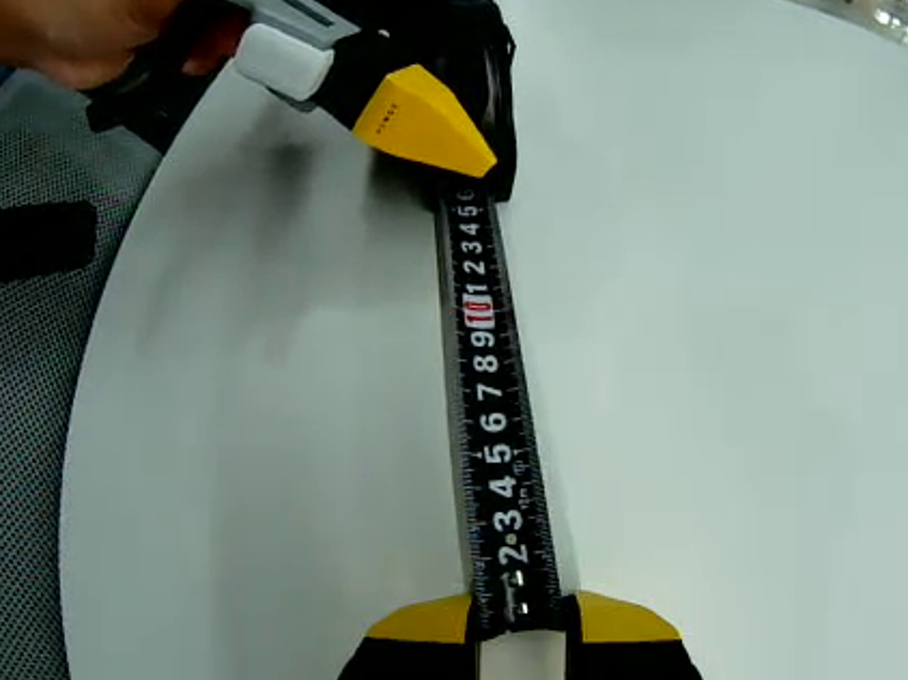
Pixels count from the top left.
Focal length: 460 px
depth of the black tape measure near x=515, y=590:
10.7 cm.
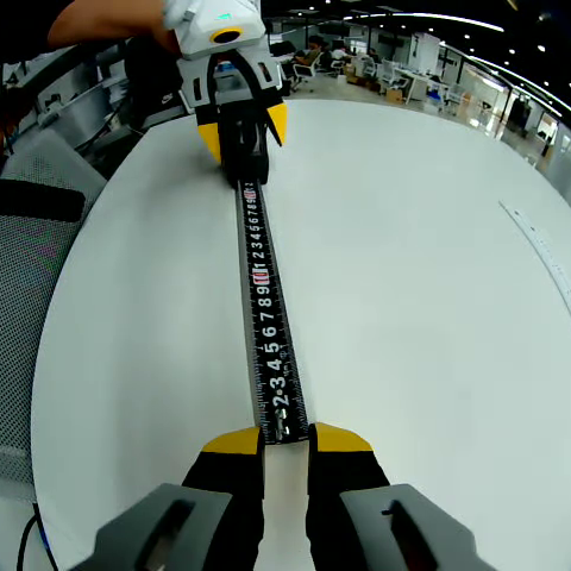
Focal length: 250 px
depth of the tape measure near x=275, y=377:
12.9 cm.
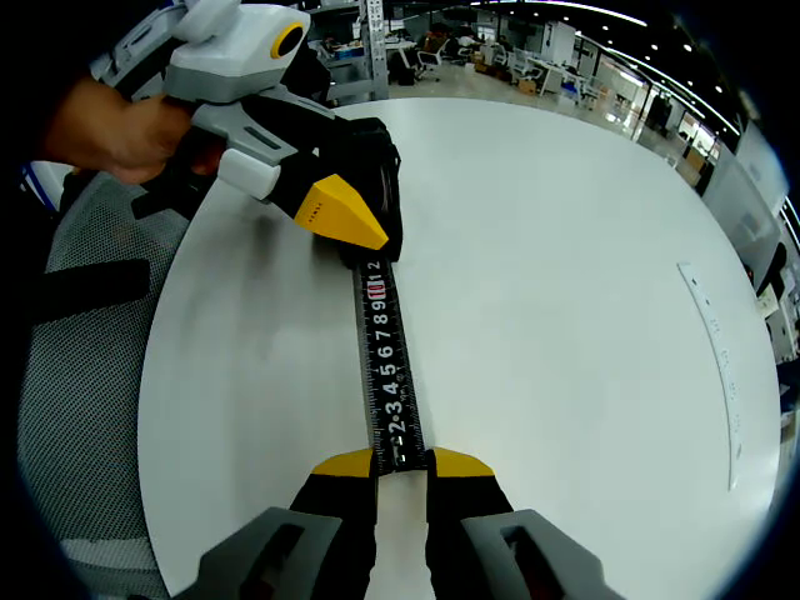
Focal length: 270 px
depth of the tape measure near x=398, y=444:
10.8 cm.
